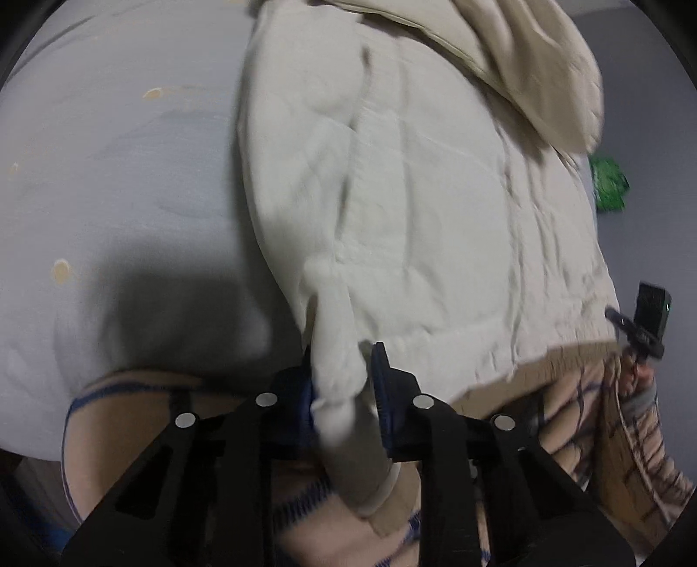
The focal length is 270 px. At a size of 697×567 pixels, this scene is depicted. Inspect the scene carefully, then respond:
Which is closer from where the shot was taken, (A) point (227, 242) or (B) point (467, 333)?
(A) point (227, 242)

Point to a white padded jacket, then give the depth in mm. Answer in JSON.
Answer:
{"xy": [414, 196], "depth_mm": 126}

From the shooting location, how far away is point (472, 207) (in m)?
0.14

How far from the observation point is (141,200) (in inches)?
3.67

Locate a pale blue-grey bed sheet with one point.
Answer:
(131, 153)

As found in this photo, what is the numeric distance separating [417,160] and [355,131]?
1.45 inches

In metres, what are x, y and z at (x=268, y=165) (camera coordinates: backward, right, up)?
(-0.091, -0.030, 0.045)

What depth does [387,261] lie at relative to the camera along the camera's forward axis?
121 millimetres

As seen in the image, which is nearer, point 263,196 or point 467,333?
point 263,196

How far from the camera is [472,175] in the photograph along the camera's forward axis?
14.5 cm

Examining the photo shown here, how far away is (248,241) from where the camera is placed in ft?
0.39

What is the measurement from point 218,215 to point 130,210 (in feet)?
0.15

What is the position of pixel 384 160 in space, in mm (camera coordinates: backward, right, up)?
(-117, 17, 60)

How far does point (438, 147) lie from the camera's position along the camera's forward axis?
0.433 feet

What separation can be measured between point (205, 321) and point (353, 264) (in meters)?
0.07

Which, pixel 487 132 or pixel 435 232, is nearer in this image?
pixel 435 232

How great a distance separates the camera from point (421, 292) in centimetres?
13.1

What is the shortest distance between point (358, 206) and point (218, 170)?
0.07 meters

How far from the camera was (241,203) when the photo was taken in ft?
0.38
